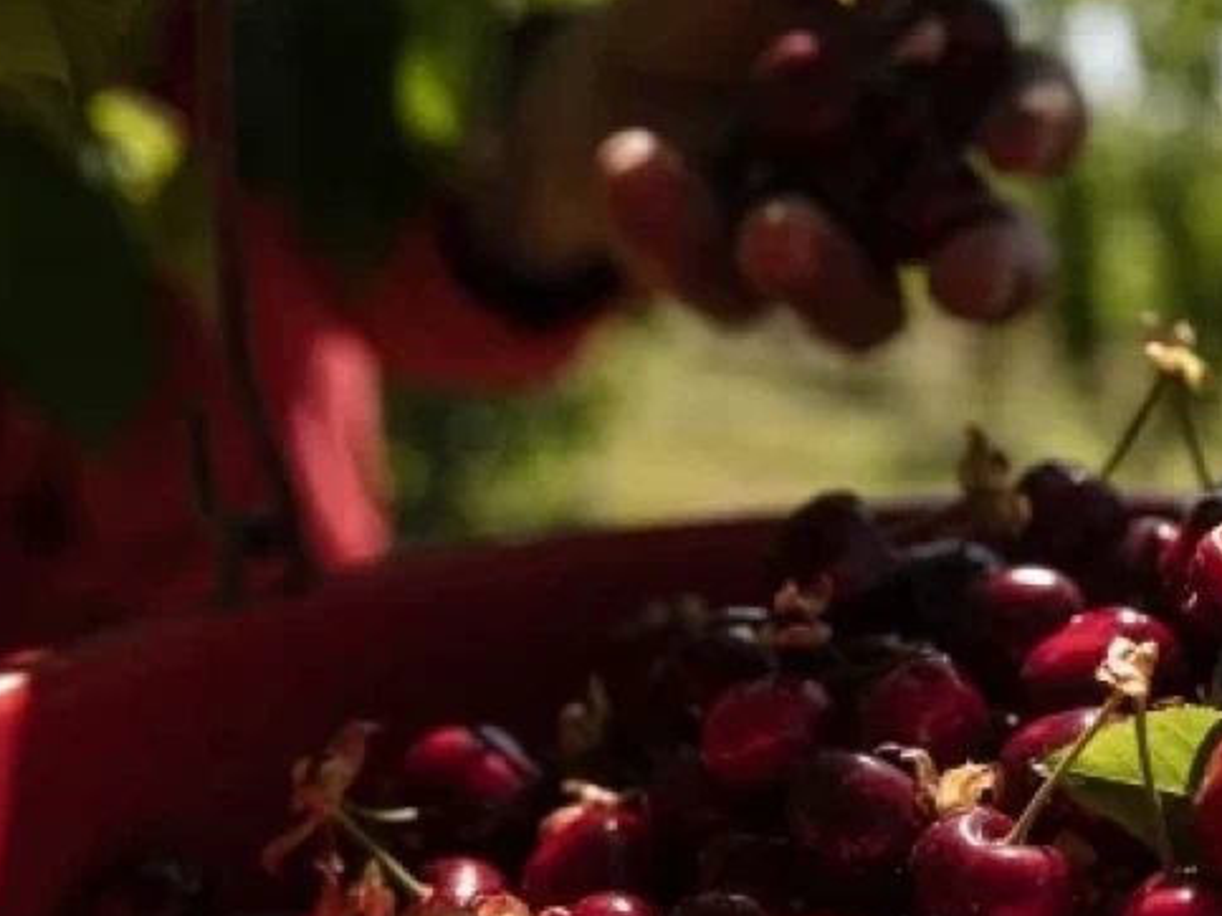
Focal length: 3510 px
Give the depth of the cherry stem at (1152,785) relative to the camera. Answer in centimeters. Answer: 44.0
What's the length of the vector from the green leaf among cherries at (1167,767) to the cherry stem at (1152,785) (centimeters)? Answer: 0.7
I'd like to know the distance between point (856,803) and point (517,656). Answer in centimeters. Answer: 12.3
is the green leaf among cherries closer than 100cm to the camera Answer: yes
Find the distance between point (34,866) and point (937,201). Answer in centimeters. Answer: 23.8
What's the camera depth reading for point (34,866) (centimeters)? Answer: 48.5
